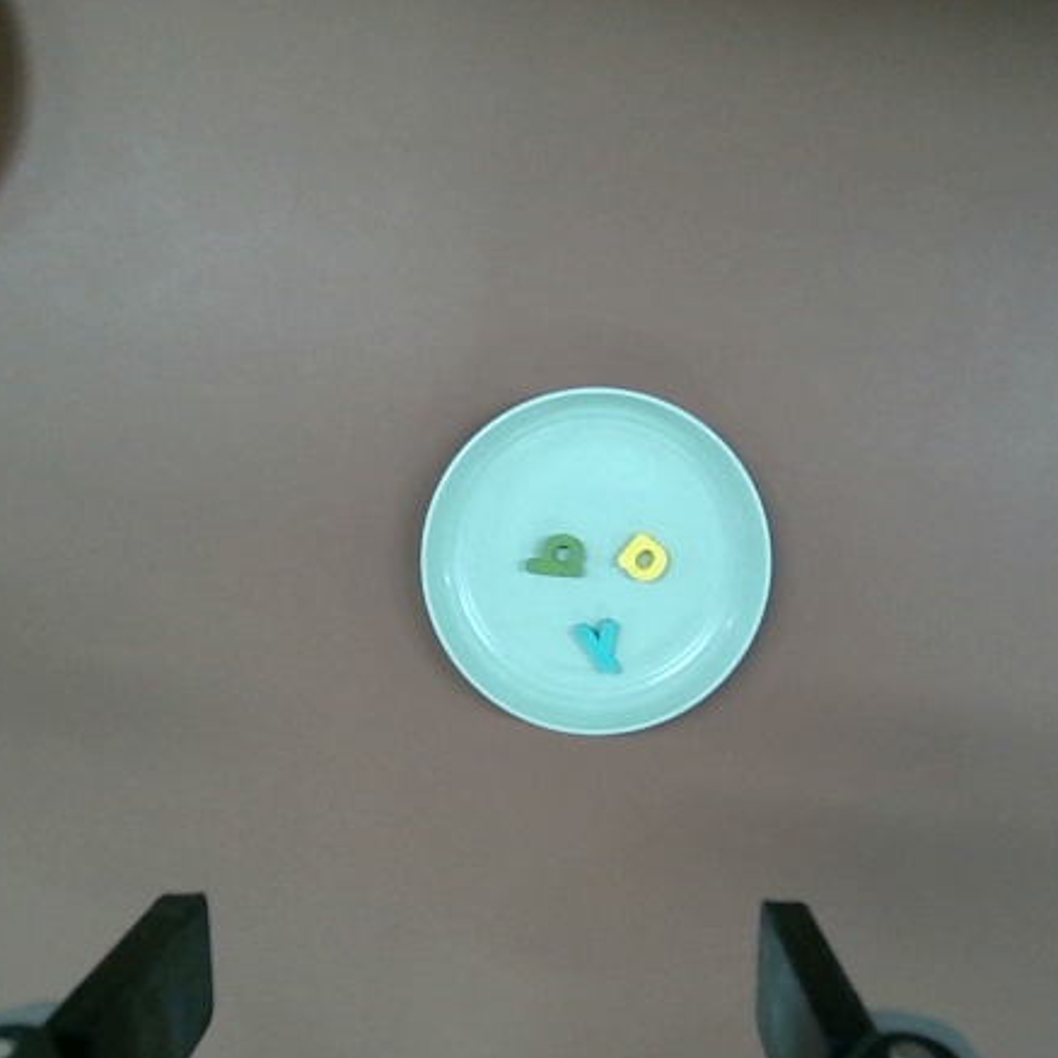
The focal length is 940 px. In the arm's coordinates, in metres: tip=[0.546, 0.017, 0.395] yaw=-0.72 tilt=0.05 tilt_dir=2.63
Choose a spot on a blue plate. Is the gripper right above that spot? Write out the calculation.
Blue plate: pixel (614, 648)
Going straight down, the gripper lands at: (559, 599)
Offset right in the picture: about 0.033 m
Offset up in the picture: about -0.030 m
Picture right, in the arm's axes = (cos(yaw), sin(yaw)) = (cos(-0.72), sin(-0.72)) = (0.752, -0.659)
Picture up, in the arm's axes = (-sin(yaw), cos(yaw)) = (0.659, 0.752)
Move = offset right * picture right + offset up * picture up = 0.033 * (0.752, -0.659) + (-0.030) * (0.659, 0.752) = (0.005, -0.044) m
Goal = tip + move = (0.546, 0.017) + (0.005, -0.044) = (0.551, -0.027) m
Length of the move = sqrt(0.005^2 + (-0.044)^2) = 0.044 m
Lined up (within 0.02 m)? 0.044 >= 0.02, so no
